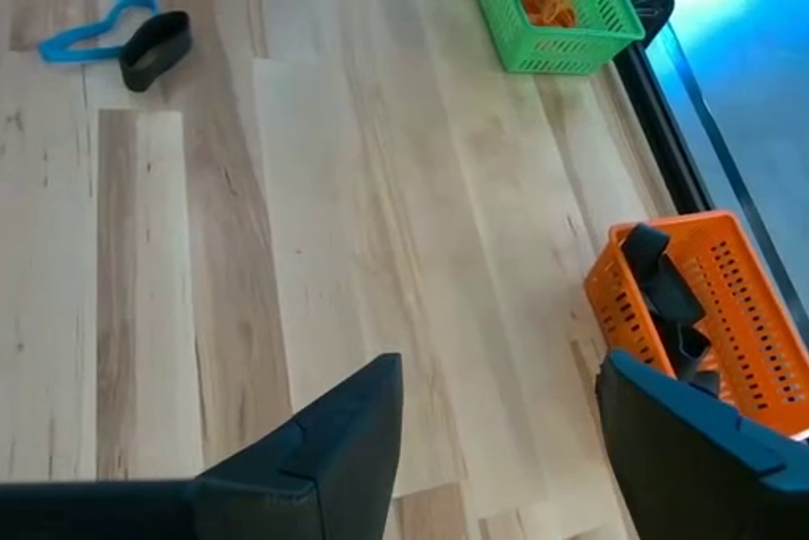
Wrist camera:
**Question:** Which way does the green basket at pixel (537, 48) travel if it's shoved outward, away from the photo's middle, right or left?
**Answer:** Right

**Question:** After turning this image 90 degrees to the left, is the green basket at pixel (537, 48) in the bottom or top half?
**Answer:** Top

